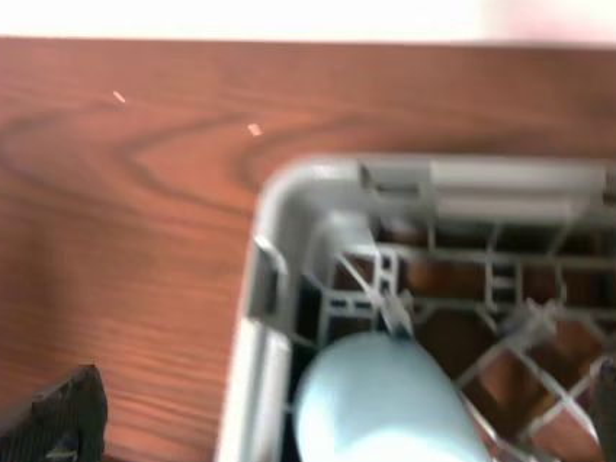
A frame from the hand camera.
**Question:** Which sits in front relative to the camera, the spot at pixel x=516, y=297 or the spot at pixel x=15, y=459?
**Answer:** The spot at pixel x=15, y=459 is nearer the lens.

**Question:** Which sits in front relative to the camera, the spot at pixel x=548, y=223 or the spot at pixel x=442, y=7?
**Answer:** The spot at pixel x=548, y=223 is nearer the lens.

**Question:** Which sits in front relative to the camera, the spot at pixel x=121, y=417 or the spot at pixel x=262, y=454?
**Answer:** The spot at pixel x=121, y=417 is nearer the lens.

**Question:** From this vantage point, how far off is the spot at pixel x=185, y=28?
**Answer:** That's 36.0 centimetres.

